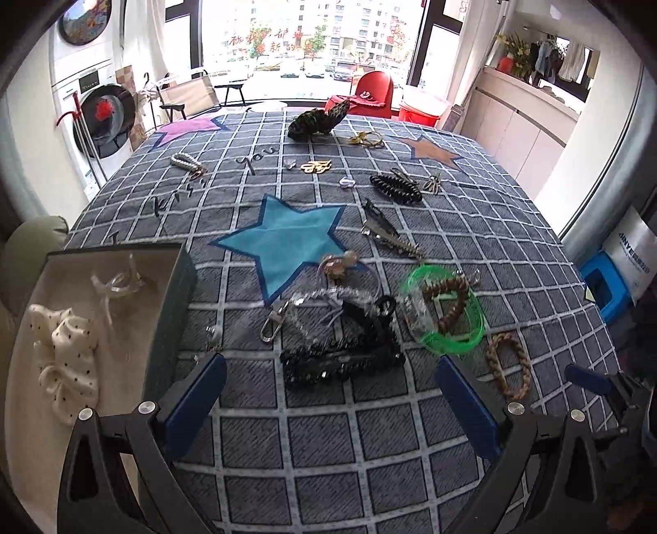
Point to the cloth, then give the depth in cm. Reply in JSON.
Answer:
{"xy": [288, 452], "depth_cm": 12.6}

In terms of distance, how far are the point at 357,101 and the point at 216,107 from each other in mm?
949

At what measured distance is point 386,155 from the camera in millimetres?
354

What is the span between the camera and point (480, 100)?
136.1 centimetres

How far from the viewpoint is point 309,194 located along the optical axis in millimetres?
267

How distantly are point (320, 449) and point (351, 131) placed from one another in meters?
0.470

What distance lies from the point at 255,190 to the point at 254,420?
0.231 m

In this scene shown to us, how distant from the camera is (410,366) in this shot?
16.6cm

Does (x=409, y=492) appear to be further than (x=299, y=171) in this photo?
No

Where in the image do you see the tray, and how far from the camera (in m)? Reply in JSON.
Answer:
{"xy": [173, 312], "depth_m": 0.147}

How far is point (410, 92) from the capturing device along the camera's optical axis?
1.442 meters

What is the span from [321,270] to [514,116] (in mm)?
1880

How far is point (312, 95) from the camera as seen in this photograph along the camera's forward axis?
1.677m

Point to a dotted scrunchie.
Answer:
(68, 362)

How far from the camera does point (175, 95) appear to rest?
101.3 cm

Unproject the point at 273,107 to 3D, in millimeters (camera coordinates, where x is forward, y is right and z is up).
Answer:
(1475, -415, 1239)

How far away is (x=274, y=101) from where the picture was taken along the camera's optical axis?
4.931 ft

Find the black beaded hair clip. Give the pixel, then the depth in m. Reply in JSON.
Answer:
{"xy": [341, 362], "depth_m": 0.157}

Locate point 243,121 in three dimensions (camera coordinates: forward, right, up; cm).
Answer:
(41.0, -17.4, 31.7)

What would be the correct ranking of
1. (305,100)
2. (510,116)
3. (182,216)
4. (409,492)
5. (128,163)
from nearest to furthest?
(409,492)
(182,216)
(128,163)
(510,116)
(305,100)

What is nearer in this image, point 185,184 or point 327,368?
point 327,368
